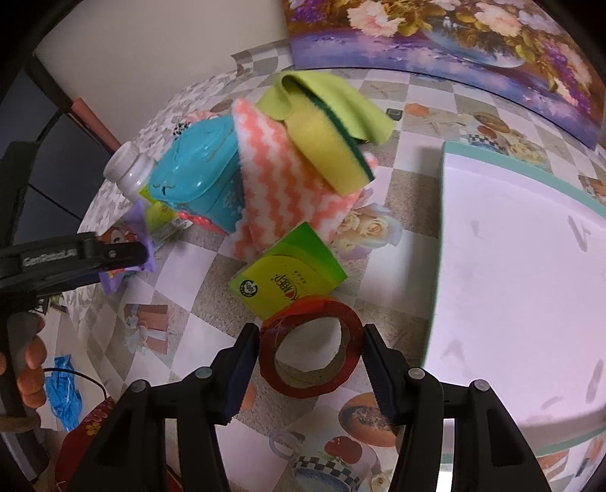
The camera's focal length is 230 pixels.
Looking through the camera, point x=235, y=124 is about 126 millimetres away.
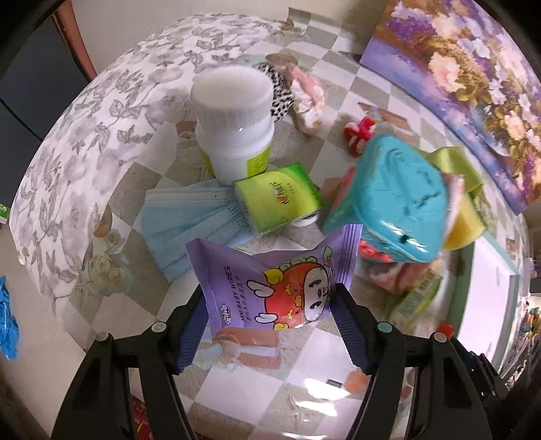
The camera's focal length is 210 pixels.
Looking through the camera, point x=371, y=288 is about 183 millimetres away.
